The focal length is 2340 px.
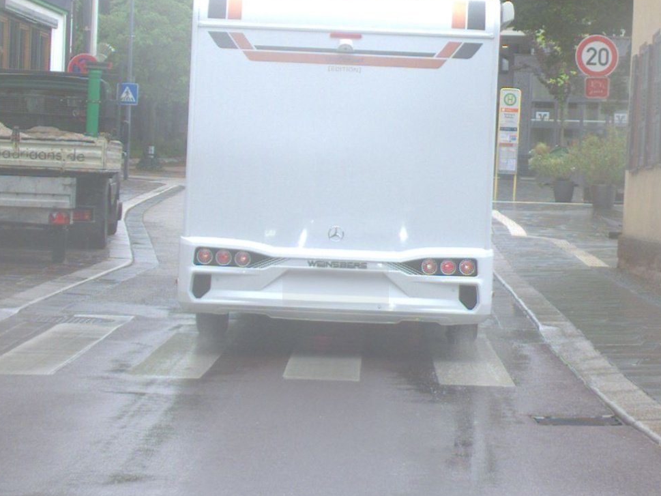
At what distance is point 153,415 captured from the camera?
42.9 feet

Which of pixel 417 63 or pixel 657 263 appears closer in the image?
pixel 417 63

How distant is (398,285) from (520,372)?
1043 millimetres

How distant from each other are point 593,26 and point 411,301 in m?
23.6

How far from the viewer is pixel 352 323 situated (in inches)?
645

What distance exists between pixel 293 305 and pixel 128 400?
2.65 m

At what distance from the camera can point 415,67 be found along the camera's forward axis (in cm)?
1631

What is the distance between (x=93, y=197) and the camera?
87.3 feet

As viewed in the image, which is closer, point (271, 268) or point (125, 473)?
point (125, 473)

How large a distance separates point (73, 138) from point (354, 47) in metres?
15.6

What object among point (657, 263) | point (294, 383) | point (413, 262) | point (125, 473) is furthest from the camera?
point (657, 263)

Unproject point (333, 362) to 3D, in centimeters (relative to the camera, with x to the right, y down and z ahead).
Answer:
(2, 79, 1632)

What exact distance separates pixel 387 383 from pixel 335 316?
592 millimetres

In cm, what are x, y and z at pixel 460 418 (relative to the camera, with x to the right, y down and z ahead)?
(91, 119, 1638)

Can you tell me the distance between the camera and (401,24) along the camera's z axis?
1632cm

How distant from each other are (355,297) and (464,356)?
136 centimetres

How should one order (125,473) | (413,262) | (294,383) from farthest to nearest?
1. (413,262)
2. (294,383)
3. (125,473)

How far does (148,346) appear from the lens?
16.6 metres

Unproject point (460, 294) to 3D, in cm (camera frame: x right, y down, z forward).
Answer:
(91, 32, 1630)

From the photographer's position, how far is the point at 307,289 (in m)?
16.3

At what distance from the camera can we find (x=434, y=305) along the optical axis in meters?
16.3

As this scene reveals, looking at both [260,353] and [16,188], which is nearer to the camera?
[260,353]

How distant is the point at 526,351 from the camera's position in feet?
53.6
